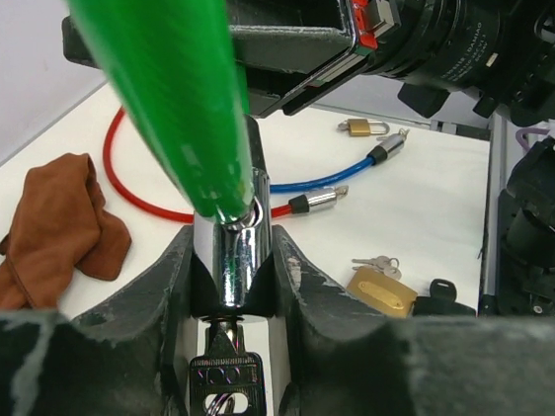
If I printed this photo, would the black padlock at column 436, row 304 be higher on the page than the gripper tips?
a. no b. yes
a. no
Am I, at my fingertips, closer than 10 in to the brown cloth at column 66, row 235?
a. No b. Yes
a. No
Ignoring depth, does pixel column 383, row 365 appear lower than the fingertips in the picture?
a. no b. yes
b. yes
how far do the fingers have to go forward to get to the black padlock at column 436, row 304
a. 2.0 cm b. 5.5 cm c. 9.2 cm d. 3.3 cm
c. 9.2 cm
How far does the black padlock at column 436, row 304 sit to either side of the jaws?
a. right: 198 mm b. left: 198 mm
a. right: 198 mm
